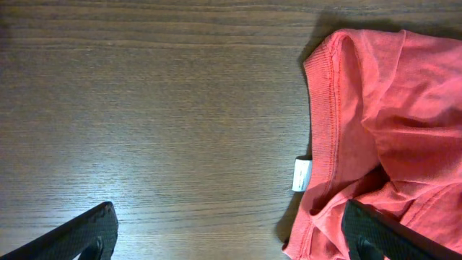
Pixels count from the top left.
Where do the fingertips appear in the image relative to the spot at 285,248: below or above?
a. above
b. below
a
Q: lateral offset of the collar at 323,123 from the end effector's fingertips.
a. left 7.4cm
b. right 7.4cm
b
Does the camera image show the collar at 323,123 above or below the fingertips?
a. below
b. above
b
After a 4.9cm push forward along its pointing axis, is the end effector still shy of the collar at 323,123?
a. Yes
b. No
a
